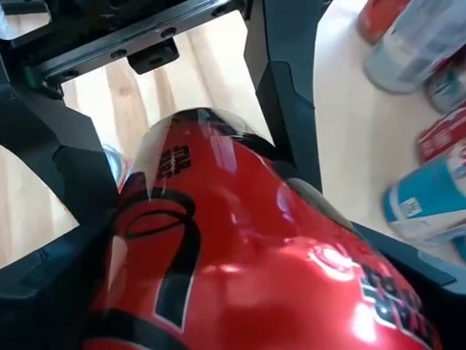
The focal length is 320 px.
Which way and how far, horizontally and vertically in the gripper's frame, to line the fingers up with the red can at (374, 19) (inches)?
right: 6.8 inches; up: 3.5 inches
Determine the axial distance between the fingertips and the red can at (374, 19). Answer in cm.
around 25.6 centimetres
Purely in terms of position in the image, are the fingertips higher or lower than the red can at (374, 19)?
lower
